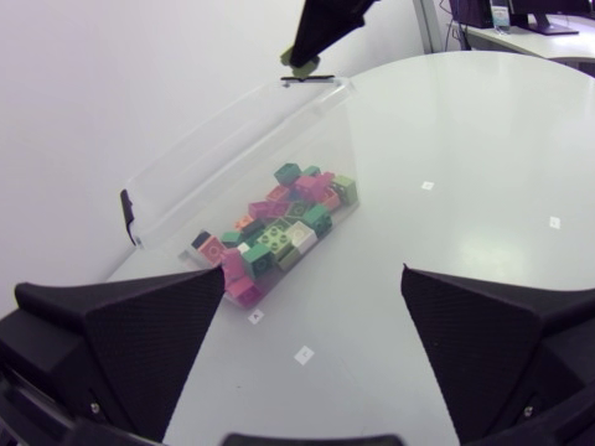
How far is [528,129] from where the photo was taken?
35.9 cm

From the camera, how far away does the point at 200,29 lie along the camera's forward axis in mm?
498

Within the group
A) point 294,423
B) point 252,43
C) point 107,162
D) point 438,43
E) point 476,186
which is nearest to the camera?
point 294,423

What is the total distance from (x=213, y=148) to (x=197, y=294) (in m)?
0.344

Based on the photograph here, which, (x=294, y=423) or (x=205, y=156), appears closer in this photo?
(x=294, y=423)

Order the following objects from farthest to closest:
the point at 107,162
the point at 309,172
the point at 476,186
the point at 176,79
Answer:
the point at 176,79
the point at 107,162
the point at 476,186
the point at 309,172

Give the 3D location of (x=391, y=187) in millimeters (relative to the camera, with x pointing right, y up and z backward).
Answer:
(139, 52, -399)

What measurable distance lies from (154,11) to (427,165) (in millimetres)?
620

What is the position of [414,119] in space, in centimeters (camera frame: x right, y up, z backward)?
(23.6, 20.7, -50.4)

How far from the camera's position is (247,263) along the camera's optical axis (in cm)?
30.7

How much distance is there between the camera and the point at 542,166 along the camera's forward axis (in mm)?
299

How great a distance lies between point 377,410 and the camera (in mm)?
208

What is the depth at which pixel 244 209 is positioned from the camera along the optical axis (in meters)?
0.269

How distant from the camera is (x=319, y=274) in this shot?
344 millimetres

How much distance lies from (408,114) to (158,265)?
58.7cm

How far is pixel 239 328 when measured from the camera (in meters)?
0.328

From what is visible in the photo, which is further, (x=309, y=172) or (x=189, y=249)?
(x=309, y=172)

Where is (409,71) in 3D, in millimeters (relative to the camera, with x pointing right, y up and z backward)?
(332, 448, -699)

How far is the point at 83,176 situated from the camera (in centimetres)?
44.3

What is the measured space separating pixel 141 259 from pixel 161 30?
1.595ft

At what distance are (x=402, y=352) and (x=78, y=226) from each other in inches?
24.07

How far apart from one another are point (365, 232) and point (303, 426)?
248 mm

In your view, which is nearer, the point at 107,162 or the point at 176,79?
the point at 107,162
